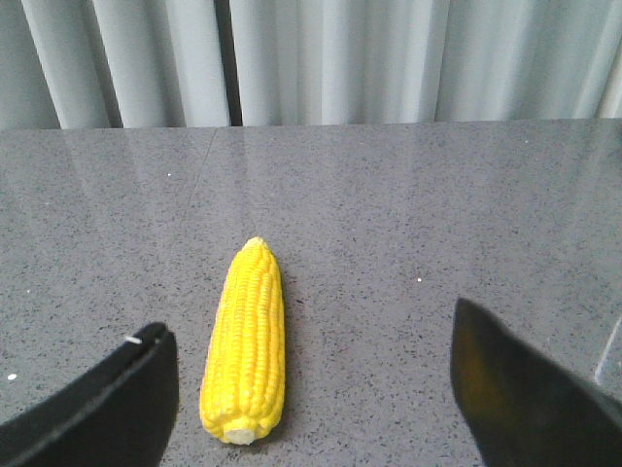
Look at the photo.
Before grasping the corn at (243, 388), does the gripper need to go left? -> Yes.
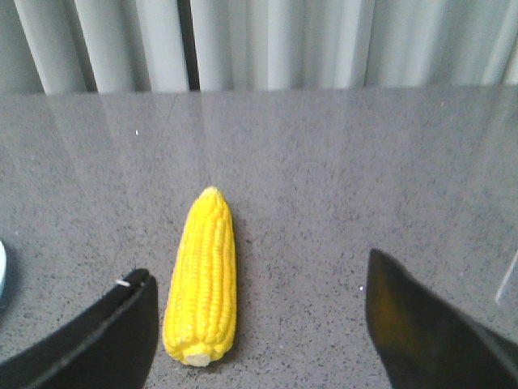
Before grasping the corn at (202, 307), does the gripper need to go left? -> Yes.
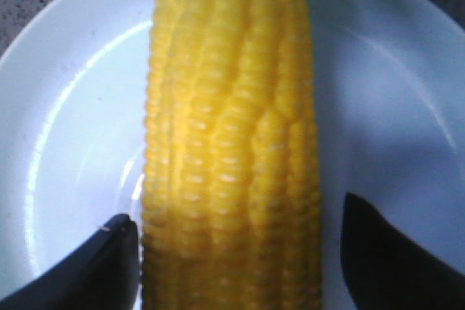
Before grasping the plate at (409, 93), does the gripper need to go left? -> No.
